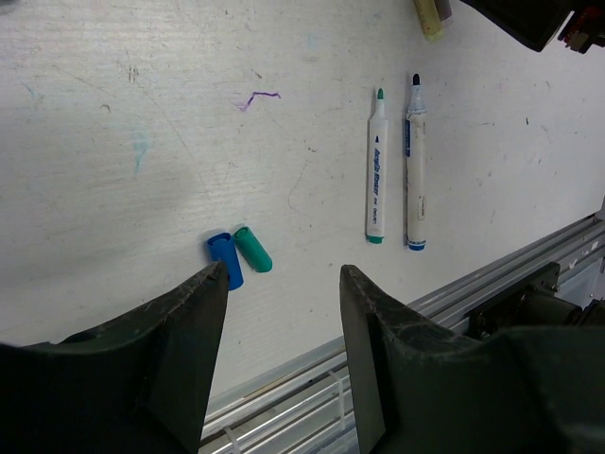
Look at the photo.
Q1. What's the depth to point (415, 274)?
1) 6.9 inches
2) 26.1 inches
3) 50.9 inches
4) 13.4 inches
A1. 4

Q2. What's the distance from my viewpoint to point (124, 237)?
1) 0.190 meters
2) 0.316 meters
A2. 1

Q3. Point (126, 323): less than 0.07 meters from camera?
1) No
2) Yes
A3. 1

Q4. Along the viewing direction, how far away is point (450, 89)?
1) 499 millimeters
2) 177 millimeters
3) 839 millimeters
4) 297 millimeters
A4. 4

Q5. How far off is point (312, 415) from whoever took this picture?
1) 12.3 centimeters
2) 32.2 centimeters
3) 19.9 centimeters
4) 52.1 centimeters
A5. 2

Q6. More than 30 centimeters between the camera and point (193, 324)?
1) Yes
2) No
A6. 2

